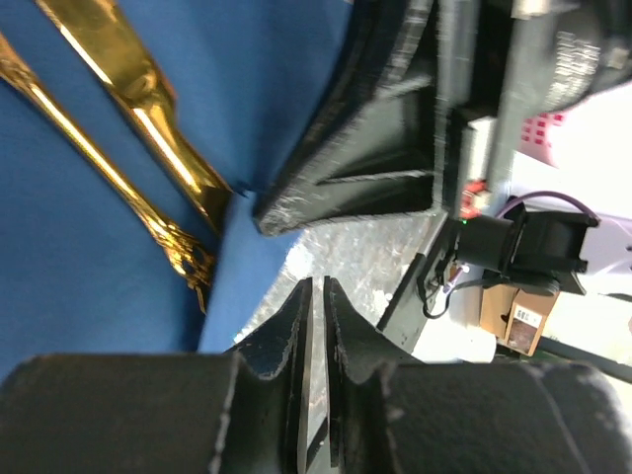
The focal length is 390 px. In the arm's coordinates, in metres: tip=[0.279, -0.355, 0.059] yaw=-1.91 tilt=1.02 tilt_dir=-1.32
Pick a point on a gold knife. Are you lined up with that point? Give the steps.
Gold knife: at (93, 25)
Spot straight below the gripper: (238, 259)
Offset right in the picture ~ -0.046 m
Offset up in the picture ~ 0.088 m
Picture right, in the arm's axes = (cos(yaw), sin(yaw)) = (cos(-1.91), sin(-1.91)) = (-0.333, -0.943)
Picture up, in the arm's axes = (-sin(yaw), cos(yaw)) = (0.943, -0.333)
Move = offset right * picture right + offset up * picture up = -0.046 * (-0.333, -0.943) + 0.088 * (0.943, -0.333) = (0.098, 0.014) m
Target = tip + move = (0.279, -0.355) + (0.098, 0.014) = (0.377, -0.341) m
Distance to move = sqrt(0.098**2 + 0.014**2) = 0.099 m
Lined up (within 0.02 m)? 0.099 >= 0.02, so no
